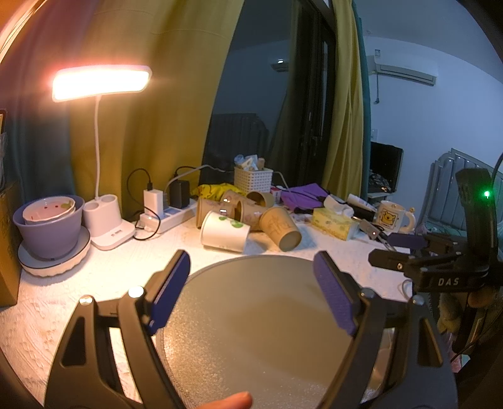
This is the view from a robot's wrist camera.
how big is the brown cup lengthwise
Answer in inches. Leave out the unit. 4.0
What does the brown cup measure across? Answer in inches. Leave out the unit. 2.4
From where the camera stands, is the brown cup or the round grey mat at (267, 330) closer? round grey mat
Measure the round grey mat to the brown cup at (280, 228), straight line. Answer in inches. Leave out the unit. 8.3
